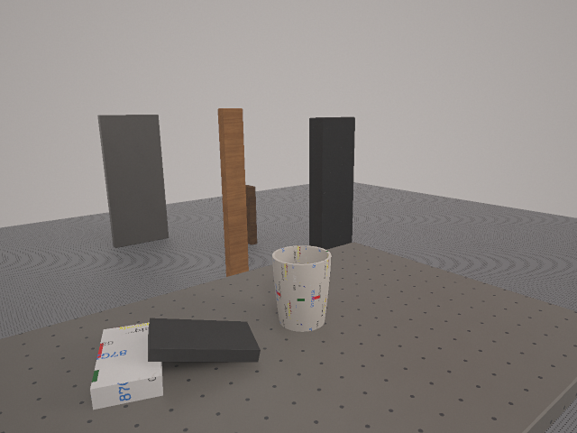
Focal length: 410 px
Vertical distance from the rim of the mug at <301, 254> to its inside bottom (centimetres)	9.3
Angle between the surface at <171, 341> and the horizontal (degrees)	12
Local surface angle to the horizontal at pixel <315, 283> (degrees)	86
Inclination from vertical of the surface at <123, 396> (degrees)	0
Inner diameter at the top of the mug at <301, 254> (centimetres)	7.7
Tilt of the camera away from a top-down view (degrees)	76
